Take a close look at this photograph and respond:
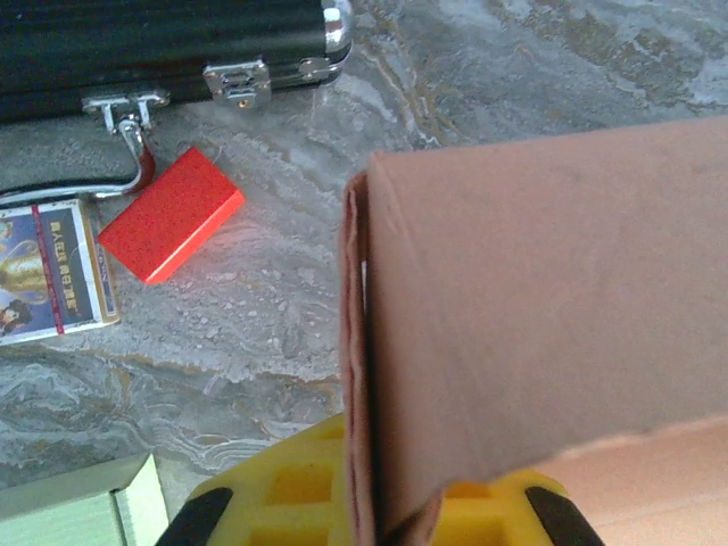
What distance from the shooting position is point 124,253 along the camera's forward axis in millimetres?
197

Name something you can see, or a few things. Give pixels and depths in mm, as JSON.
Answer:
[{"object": "black case", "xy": [160, 47], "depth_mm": 168}, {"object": "red block", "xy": [172, 228], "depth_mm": 200}, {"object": "printed card pack", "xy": [46, 274], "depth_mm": 201}]

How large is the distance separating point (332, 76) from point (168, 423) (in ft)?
0.635

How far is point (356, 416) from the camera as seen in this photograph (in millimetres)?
60

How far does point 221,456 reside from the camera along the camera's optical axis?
0.763 feet

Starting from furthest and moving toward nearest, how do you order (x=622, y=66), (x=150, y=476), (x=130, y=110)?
(x=622, y=66) → (x=150, y=476) → (x=130, y=110)

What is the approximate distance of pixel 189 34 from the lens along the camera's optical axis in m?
0.168

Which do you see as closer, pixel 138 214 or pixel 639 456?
pixel 639 456

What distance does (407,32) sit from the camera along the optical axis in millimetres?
248

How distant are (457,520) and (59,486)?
0.220m

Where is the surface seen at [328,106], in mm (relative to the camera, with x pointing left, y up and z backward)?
(22, 91, -241)

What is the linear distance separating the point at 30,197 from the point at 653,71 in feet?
1.160

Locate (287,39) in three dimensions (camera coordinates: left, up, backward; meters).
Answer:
(0.033, 0.094, -0.178)

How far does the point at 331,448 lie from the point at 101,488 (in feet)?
0.558

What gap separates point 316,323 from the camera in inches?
9.48

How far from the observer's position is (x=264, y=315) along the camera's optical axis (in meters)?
0.236

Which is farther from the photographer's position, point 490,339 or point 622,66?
point 622,66

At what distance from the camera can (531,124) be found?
26.2 cm
